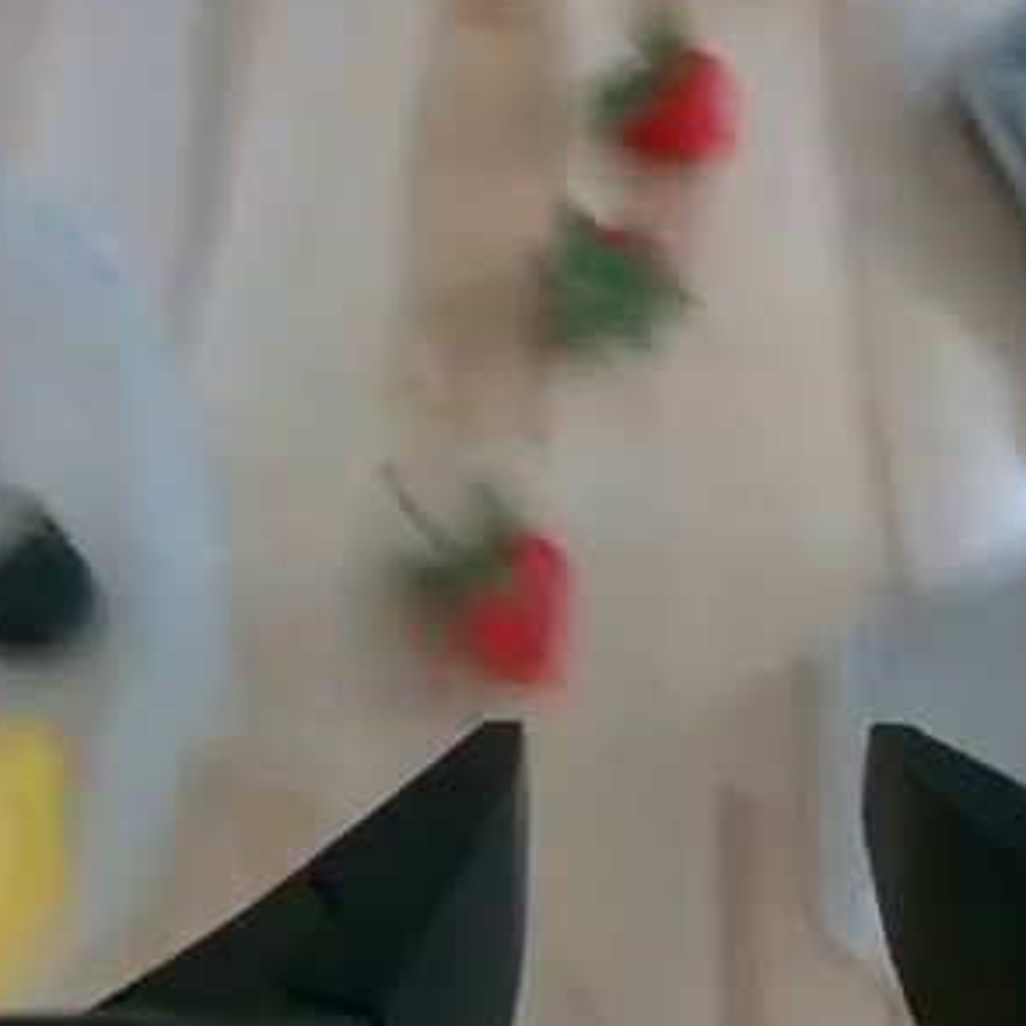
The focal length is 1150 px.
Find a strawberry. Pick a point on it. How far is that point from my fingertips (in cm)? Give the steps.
Where the fingertips would meet: at (730, 779), depth ~ 10.9 cm
Strawberry: at (667, 103), depth ~ 32.4 cm
Forward = object depth - fingertip depth = 32.4 - 10.9 = 21.5 cm
Right of the fingertips ~ 0.3 cm
Down from the fingertips ~ -15.4 cm
Total distance = sqrt(forward**2 + right**2 + down**2) = sqrt(21.5**2 + 0.3**2 + (-15.4)**2) = 26.4 cm
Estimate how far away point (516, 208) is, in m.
0.311
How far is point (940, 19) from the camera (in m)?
0.423
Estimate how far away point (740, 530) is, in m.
0.298
